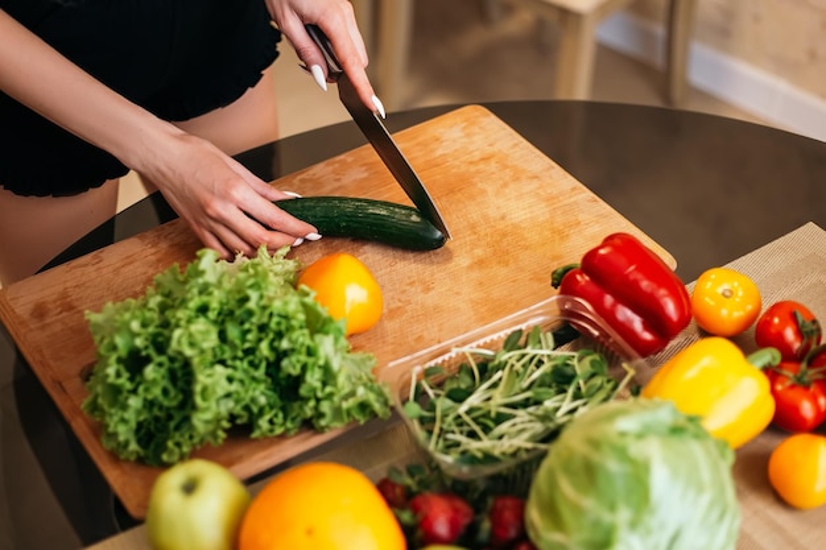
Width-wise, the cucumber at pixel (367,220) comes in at 3.4cm.
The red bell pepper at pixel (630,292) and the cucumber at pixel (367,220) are 23.6cm apart.
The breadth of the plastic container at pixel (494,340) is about 10.8cm.
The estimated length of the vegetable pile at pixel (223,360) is 20.5cm.
